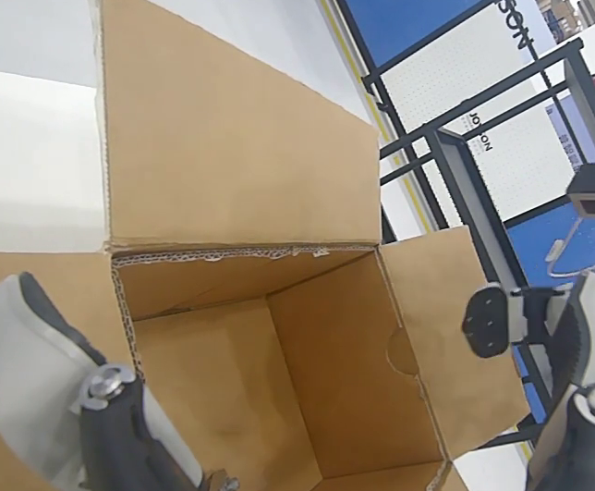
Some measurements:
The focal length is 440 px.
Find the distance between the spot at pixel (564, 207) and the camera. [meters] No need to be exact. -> The camera is 2.7 meters from the spot at pixel (564, 207).
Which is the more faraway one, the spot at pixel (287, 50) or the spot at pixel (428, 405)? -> The spot at pixel (287, 50), I'd say.
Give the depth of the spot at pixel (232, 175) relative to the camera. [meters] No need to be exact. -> I'd say 0.3 meters.
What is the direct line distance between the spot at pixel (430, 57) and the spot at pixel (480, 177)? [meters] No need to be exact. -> About 2.2 meters apart.
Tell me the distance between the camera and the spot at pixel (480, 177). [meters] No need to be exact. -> I'd say 1.3 meters.
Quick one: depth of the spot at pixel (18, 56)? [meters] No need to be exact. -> Around 1.2 meters.
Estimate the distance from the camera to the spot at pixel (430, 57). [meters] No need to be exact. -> Estimated at 3.2 meters.
